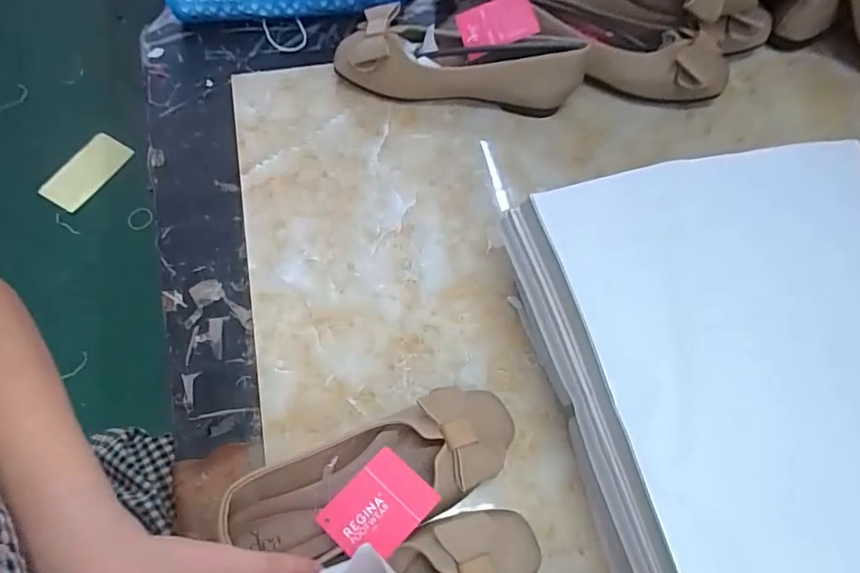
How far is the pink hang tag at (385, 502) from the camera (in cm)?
35.5
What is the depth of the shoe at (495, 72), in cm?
52.5
